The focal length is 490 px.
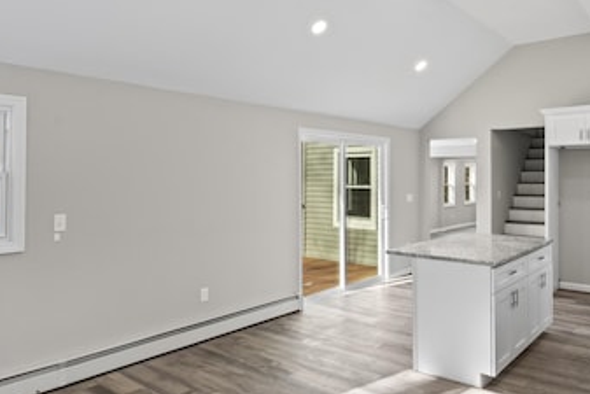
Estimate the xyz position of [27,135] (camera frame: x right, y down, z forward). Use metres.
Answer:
(-1.75, -0.42, 3.50)

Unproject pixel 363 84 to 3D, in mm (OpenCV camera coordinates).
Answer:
(785, -1253, 5403)

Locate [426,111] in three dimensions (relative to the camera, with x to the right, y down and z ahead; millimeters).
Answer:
(1863, -1207, 6701)

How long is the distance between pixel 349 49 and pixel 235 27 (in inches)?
52.0

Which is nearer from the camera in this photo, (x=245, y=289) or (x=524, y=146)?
(x=245, y=289)

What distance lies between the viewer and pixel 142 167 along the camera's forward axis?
4116mm

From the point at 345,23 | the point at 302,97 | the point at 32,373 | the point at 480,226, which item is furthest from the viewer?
the point at 480,226

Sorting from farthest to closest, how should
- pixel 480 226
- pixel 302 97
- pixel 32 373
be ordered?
pixel 480 226
pixel 302 97
pixel 32 373

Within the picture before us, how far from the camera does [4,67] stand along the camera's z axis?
339cm

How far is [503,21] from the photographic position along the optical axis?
5.20 meters

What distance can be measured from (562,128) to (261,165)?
11.5 feet

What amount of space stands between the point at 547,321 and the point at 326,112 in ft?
10.4

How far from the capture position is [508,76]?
6217 mm

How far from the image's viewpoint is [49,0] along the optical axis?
121 inches

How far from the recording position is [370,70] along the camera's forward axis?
5207 mm

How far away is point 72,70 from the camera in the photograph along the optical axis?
12.0 feet

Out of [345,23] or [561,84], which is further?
[561,84]

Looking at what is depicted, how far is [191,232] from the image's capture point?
448 cm

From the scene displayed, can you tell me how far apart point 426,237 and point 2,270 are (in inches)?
214

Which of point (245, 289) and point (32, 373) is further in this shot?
point (245, 289)

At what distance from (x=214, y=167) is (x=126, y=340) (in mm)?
1613

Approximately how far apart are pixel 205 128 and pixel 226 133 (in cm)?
24

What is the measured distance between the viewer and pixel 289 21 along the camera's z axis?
157 inches
